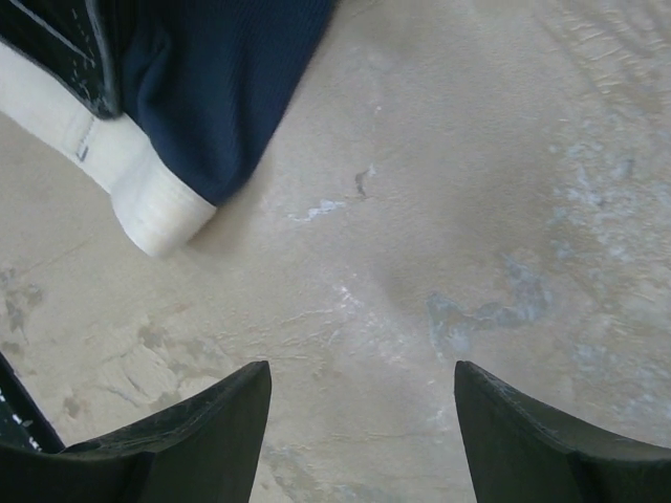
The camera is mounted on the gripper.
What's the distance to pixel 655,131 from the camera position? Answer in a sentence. From the look of it, pixel 655,131 is 172 millimetres from the camera.
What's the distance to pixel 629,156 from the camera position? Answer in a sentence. From the look of it, pixel 629,156 is 176 millimetres from the camera.
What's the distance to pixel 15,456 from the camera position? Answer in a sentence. From the look of it, pixel 15,456 is 43 millimetres from the camera.
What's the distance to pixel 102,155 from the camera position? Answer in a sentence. From the look of it, pixel 102,155 is 259 millimetres from the camera.
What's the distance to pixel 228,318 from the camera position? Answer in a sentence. From the look of it, pixel 228,318 is 248 millimetres from the camera.
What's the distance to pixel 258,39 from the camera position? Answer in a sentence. From the look of it, pixel 258,39 is 212 millimetres from the camera.
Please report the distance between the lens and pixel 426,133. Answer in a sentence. In camera coordinates, pixel 426,133 has a depth of 203 millimetres.
